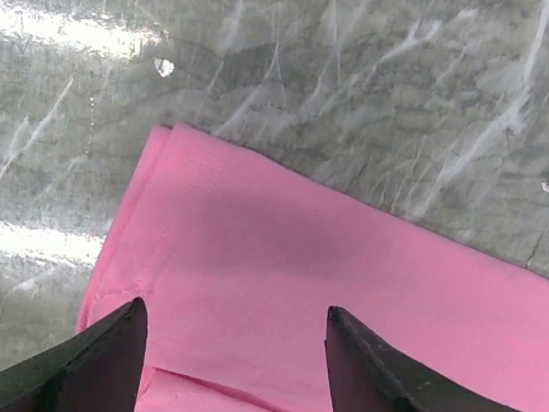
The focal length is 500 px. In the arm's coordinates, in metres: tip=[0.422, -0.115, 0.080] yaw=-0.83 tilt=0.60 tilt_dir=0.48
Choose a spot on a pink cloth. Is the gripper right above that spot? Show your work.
Pink cloth: pixel (238, 249)
Spot straight below the gripper: (215, 253)
Error right in the image ≈ 0.009 m
Error up in the image ≈ 0.001 m
Image right, in the arm's axes = (cos(yaw), sin(yaw)) = (cos(-0.83), sin(-0.83)) = (0.675, -0.738)
Image up, in the arm's axes = (-sin(yaw), cos(yaw)) = (0.738, 0.675)
Move = error right · image right + error up · image up = 0.009 · (0.675, -0.738) + 0.001 · (0.738, 0.675) = (0.007, -0.006) m
Goal = tip + move = (0.422, -0.115) + (0.007, -0.006) = (0.429, -0.121) m
Distance to move = √(0.007² + (-0.006)²) = 0.009 m
Lined up (within 0.02 m)? 0.009 < 0.02, so yes
